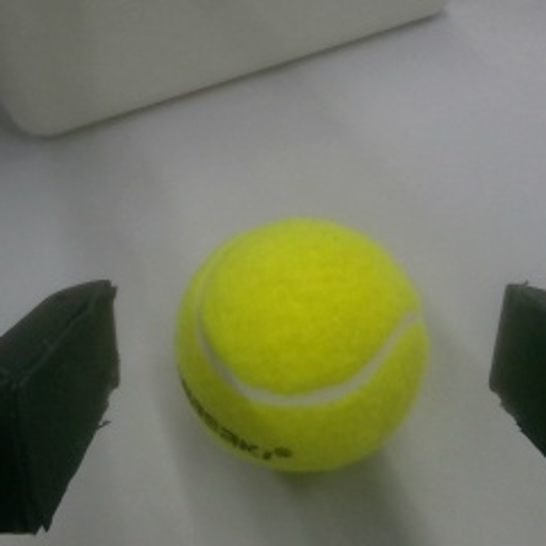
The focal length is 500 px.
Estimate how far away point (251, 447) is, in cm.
11.5
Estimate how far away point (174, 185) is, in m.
0.230
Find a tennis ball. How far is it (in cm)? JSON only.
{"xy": [301, 335], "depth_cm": 10.5}
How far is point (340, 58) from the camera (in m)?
0.284
